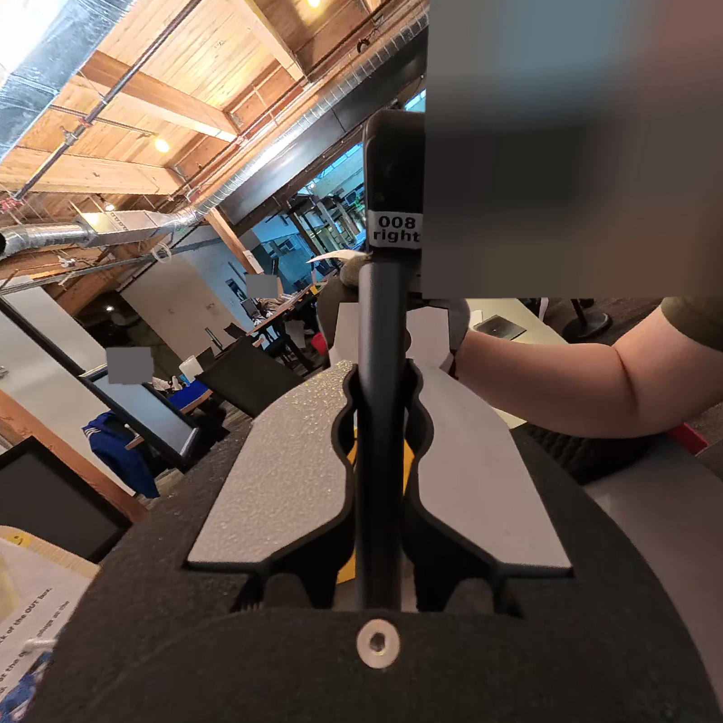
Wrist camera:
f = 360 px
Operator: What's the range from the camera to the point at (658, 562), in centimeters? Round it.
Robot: Its depth is about 28 cm.
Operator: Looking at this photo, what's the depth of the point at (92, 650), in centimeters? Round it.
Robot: Close to 5 cm.
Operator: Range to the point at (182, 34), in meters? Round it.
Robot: 3.84 m from the camera.
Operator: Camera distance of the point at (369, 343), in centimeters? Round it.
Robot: Depth: 11 cm.
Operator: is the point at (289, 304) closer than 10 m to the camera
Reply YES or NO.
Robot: YES
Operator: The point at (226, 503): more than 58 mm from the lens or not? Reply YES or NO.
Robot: YES
